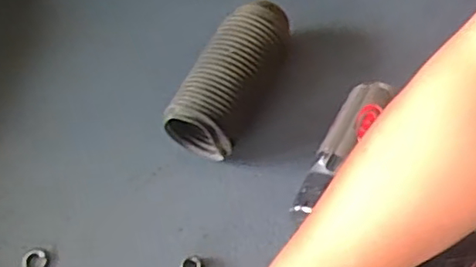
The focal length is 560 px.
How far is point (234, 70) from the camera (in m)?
0.531
